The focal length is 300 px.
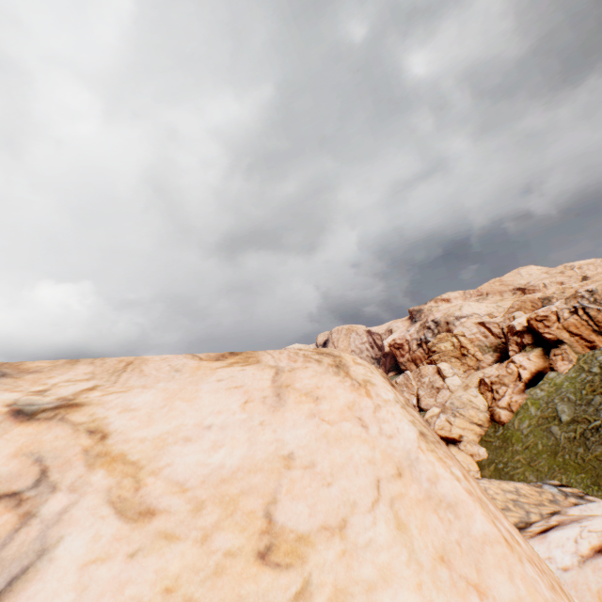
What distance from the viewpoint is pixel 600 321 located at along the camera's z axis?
30609 mm

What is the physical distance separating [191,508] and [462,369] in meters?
48.1

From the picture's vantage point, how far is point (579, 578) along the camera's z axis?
518 cm

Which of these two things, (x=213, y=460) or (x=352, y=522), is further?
(x=213, y=460)

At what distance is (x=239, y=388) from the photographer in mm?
5176

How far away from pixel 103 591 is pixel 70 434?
1.79m

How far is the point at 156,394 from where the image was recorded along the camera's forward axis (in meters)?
4.60

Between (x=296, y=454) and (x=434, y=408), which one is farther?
(x=434, y=408)

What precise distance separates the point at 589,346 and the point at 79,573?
4286cm

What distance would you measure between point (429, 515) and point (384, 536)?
78cm

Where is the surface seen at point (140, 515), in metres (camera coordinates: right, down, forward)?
(-1.68, 2.25, 3.15)

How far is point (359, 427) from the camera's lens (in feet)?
16.5

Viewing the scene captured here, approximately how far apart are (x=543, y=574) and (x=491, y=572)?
1158 millimetres

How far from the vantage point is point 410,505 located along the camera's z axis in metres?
3.90

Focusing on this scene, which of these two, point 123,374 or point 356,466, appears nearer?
point 356,466

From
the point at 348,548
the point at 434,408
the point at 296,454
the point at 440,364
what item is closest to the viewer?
the point at 348,548

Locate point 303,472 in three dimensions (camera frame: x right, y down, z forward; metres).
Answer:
(0.03, 2.26, 3.96)

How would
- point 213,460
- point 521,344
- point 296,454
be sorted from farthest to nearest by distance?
1. point 521,344
2. point 296,454
3. point 213,460

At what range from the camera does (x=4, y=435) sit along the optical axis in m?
3.57

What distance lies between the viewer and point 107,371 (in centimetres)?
493

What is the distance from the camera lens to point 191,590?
2758 mm

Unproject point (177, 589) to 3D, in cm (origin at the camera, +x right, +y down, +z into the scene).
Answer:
(-113, 263, 274)

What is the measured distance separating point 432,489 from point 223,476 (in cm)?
288
